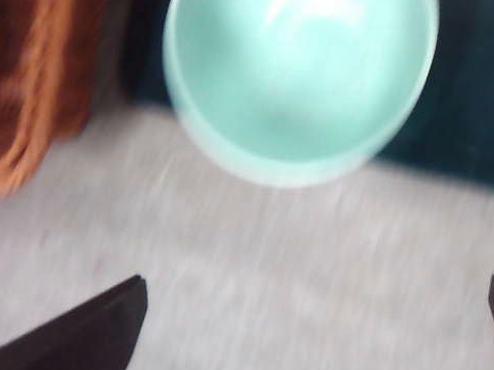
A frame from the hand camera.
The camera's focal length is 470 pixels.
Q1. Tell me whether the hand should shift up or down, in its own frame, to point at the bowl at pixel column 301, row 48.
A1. Move the gripper up.

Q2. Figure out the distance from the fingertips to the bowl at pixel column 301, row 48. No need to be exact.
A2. Something like 16 cm.

